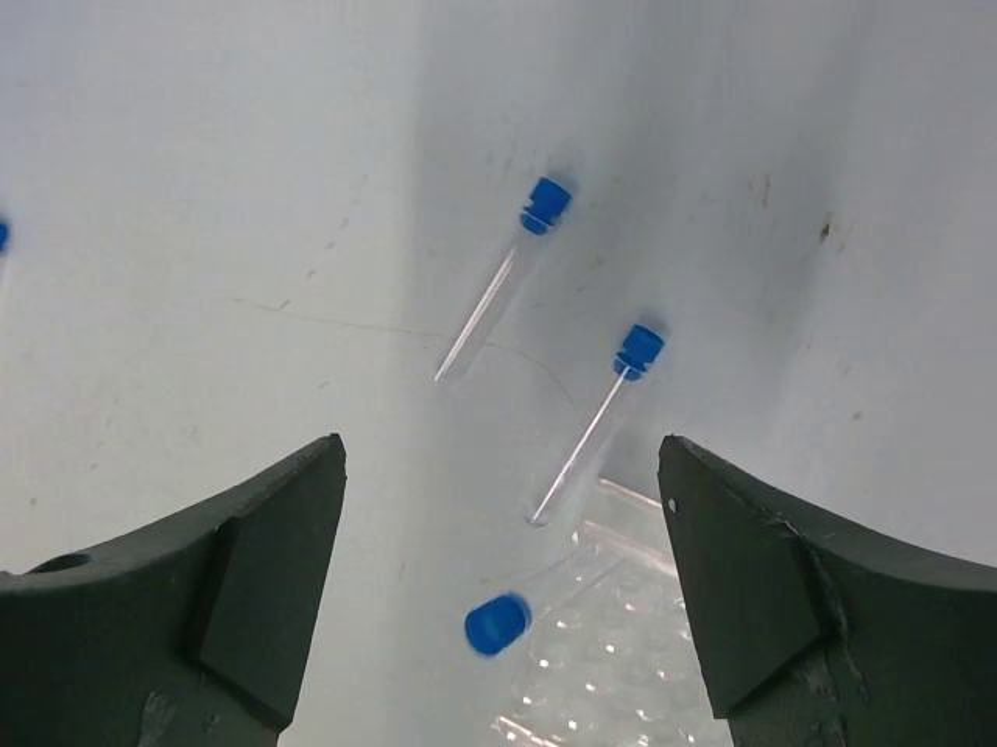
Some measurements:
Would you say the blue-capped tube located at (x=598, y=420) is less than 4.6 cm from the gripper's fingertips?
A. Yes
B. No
B
